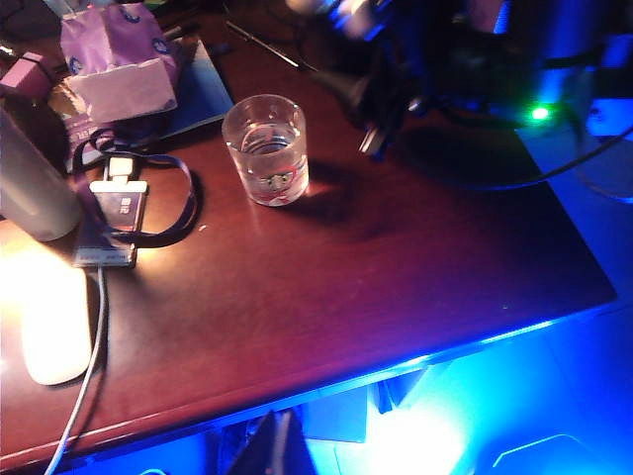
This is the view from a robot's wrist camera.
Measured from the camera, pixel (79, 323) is 0.427 meters away.
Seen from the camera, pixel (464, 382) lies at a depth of 1.264 meters.
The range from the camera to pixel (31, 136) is 0.513 meters.
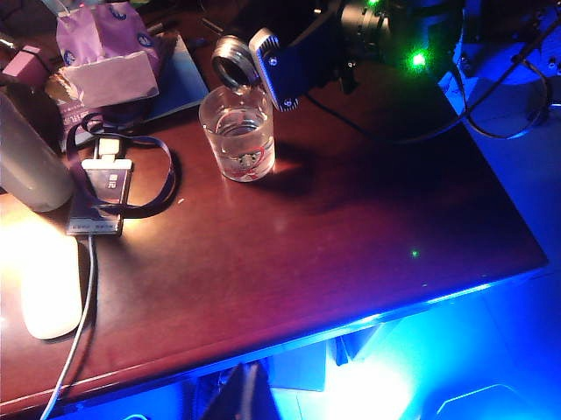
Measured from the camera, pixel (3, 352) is 0.407 meters away.
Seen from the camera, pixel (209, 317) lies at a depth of 0.418 meters.
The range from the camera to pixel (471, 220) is 0.459 meters.
